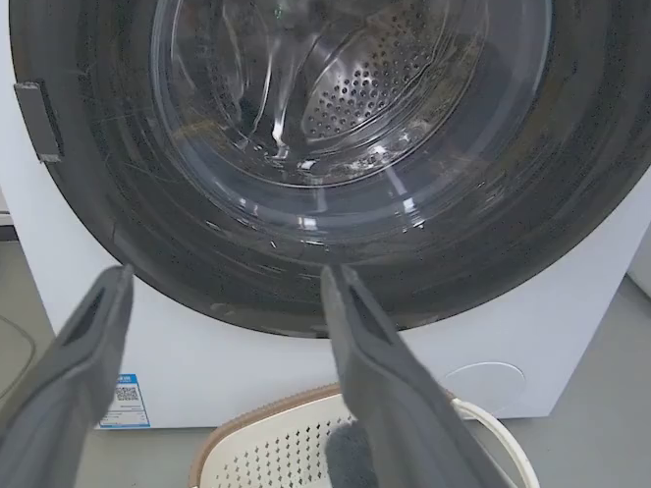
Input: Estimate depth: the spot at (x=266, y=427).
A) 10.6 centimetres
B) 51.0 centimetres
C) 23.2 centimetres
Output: B) 51.0 centimetres
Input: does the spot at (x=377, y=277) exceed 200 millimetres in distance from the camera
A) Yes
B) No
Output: A) Yes
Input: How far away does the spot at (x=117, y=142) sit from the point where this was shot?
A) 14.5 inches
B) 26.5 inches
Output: A) 14.5 inches
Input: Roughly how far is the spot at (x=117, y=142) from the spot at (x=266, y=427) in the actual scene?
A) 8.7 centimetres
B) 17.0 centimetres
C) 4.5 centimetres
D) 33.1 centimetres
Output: D) 33.1 centimetres
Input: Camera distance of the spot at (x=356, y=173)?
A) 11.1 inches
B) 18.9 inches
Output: B) 18.9 inches
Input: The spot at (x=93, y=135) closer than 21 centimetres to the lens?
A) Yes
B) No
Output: B) No
